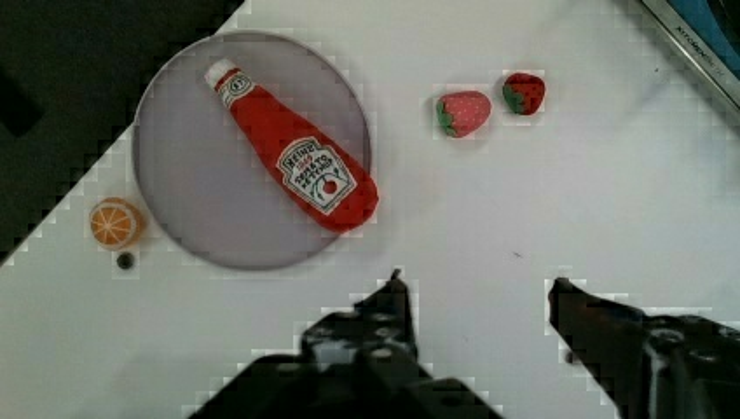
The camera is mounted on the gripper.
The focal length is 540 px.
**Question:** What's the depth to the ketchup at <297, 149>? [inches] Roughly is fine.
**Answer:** 19 in

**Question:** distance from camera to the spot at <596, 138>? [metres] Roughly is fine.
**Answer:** 0.58 m

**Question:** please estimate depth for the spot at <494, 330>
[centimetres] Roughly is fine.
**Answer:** 57 cm

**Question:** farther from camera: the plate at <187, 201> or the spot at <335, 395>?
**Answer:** The plate at <187, 201>

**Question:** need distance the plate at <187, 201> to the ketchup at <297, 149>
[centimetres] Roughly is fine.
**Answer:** 13 cm

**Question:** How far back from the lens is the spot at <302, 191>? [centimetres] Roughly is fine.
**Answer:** 49 cm

